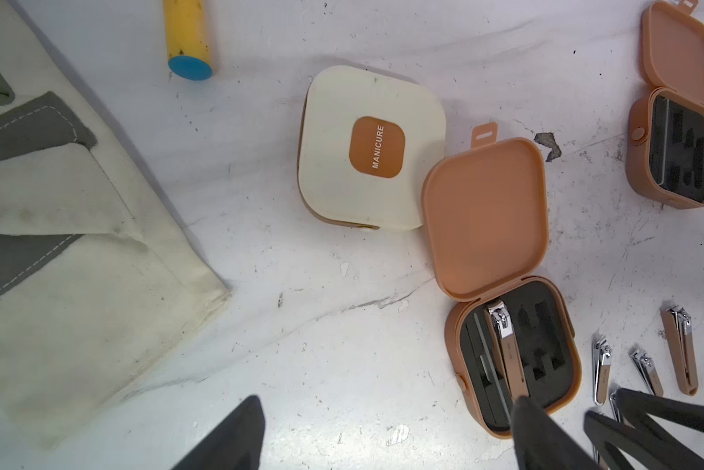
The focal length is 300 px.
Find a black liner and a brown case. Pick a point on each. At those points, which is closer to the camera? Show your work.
Black liner: pixel (687, 147), depth ~ 32.4 cm
Brown case: pixel (484, 207), depth ~ 23.7 cm
Depths: 23.7 < 32.4
Answer: brown case
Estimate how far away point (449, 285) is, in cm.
23.5
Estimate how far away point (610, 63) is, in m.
0.32
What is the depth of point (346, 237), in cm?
23.6
